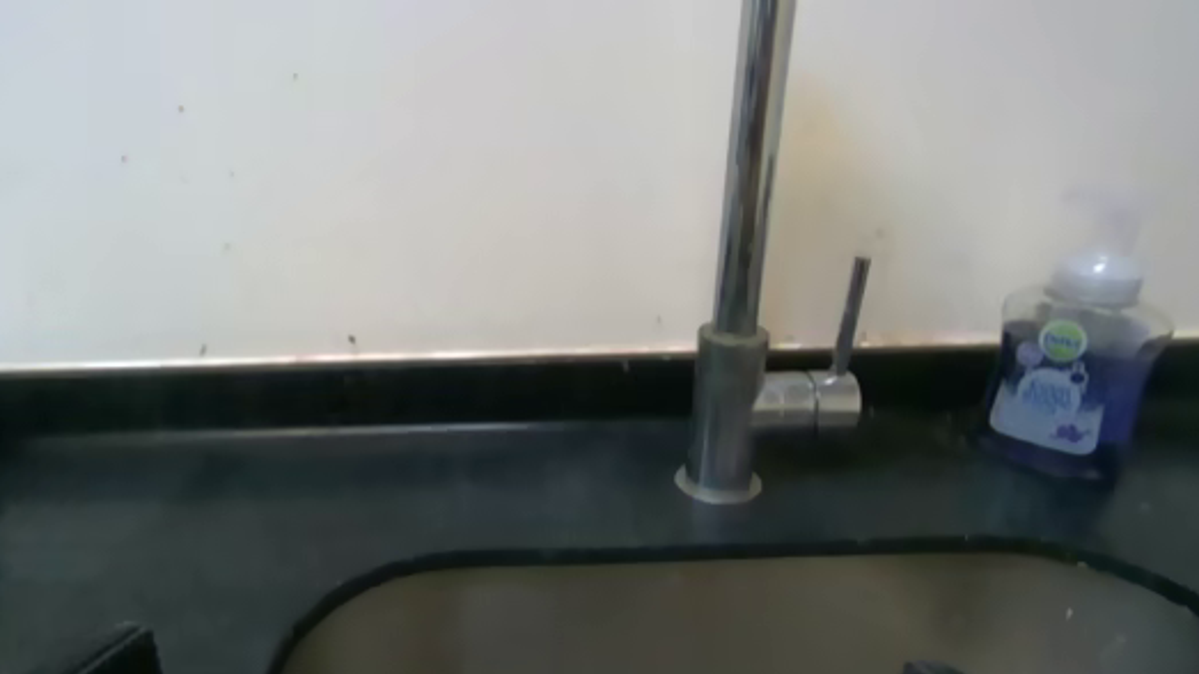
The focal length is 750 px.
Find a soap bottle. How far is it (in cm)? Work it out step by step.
Pixel: (1085, 335)
Edges: (1029, 467), (1130, 211)
Size in the image = √((1130 − 1029)² + (467 − 211)²) = 275 px
Physical size ≈ 13.7 cm
Depth = focal length × physical size ÷ size in the image = 750 × 13.7 ÷ 275 = 37.4 cm
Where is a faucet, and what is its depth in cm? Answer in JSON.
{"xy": [753, 400], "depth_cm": 35.6}
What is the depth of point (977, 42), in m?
0.374
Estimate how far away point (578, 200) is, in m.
0.401
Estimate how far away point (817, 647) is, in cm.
35.6
